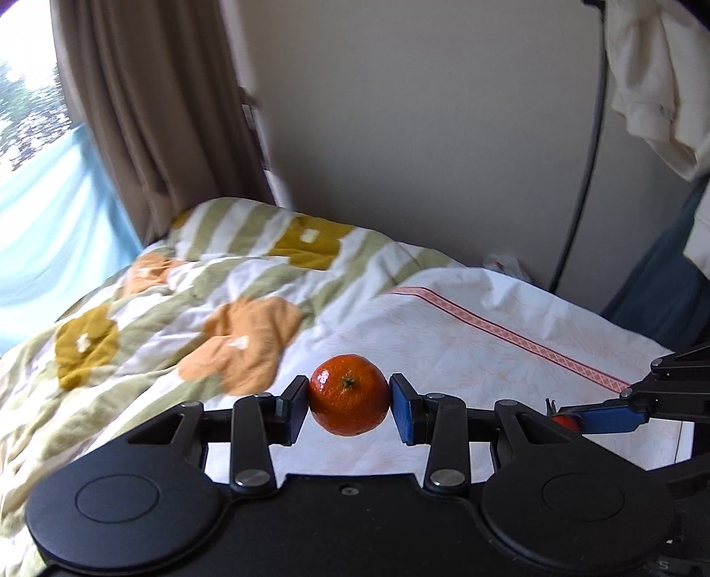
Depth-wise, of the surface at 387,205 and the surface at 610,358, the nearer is the surface at 610,358.
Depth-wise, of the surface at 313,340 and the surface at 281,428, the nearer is the surface at 281,428.
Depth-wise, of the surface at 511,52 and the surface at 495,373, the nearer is the surface at 495,373.
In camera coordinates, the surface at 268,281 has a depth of 760 mm.
